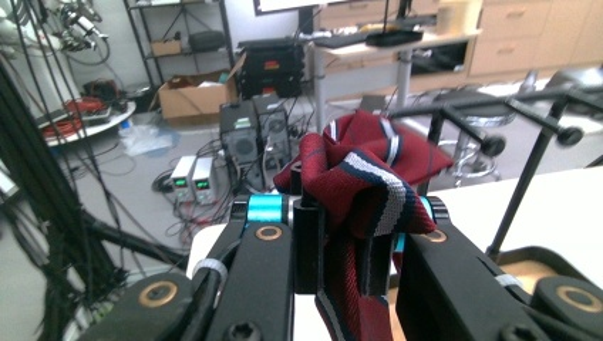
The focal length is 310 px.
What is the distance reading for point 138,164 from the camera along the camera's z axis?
1.924 meters

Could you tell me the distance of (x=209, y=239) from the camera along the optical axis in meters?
0.407

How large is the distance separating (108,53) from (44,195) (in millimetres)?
2161

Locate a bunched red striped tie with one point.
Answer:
(360, 182)

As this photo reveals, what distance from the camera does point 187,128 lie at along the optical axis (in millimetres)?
2325

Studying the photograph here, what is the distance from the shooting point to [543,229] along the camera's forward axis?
355mm

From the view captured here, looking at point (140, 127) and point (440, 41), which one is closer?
point (440, 41)

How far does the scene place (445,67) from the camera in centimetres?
267.8

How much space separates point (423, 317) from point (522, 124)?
2425 mm

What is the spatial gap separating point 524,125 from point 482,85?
32.39 inches

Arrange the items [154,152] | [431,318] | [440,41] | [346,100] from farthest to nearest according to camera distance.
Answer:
[346,100] → [154,152] → [440,41] → [431,318]

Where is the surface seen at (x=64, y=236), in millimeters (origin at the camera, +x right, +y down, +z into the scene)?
(-729, 205, 941)

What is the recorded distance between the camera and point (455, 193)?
436 millimetres

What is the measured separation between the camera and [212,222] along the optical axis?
141.3 centimetres

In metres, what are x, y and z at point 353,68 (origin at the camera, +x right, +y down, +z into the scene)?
(0.300, -0.588, 1.789)

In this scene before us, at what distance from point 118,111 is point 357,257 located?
8.801ft

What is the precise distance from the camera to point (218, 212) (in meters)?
1.466

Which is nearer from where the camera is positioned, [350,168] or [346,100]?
[350,168]
